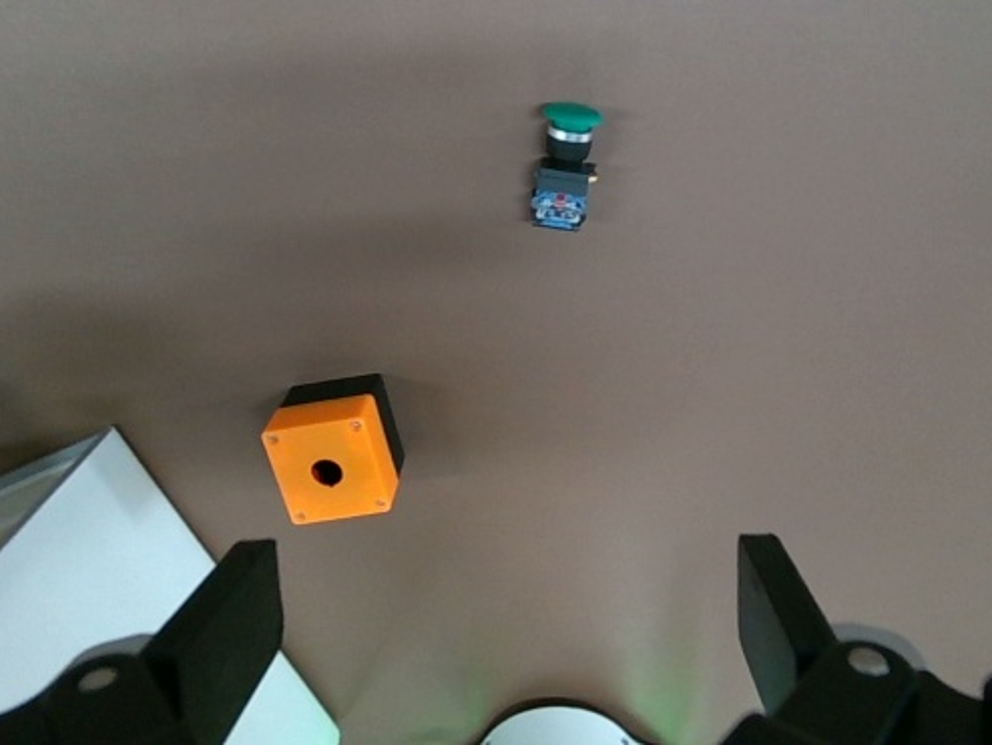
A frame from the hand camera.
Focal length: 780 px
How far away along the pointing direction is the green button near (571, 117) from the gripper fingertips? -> approximately 34.2 cm
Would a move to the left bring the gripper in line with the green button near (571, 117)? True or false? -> false
